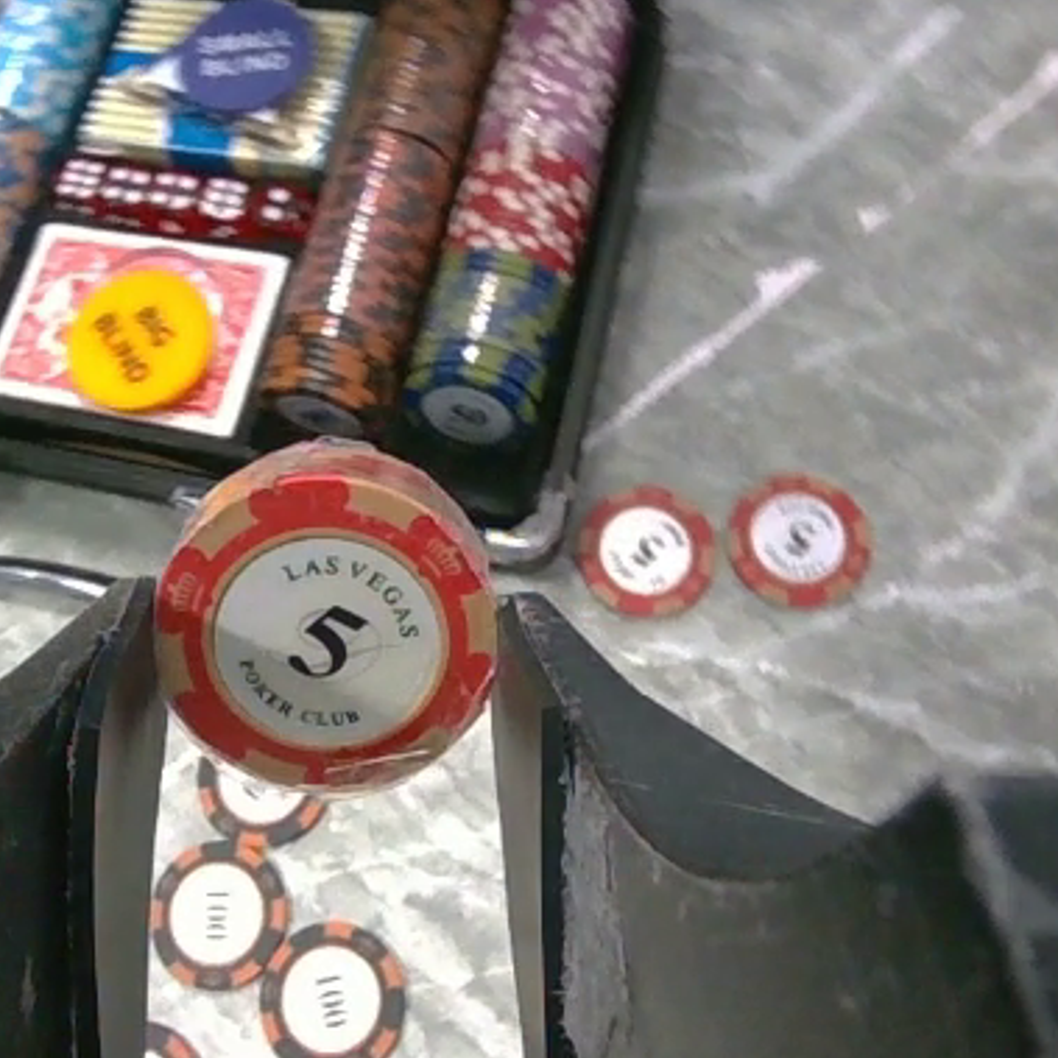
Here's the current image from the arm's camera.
Question: the yellow disc located at (x=143, y=325), width
Use mm.
Answer: 47mm

Question: Could you estimate how far the red-backed card deck located at (x=79, y=255) is from the camera, in mm?
Answer: 408mm

